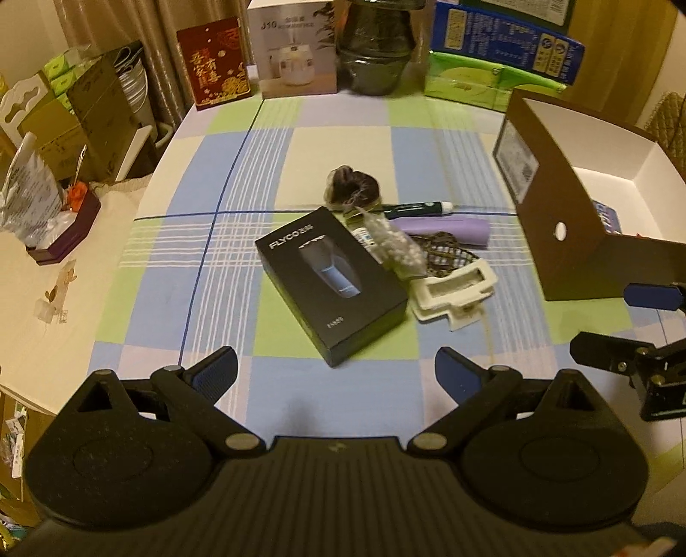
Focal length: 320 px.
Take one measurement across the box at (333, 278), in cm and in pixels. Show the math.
Actual size ≈ 13.1 cm
Edge pixels: (294, 220), (374, 339)
Apparent size = sqrt((374 - 294)^2 + (339 - 220)^2) = 143 px
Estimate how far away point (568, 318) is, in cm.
27.9
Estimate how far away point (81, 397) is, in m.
0.06
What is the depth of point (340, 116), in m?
0.46
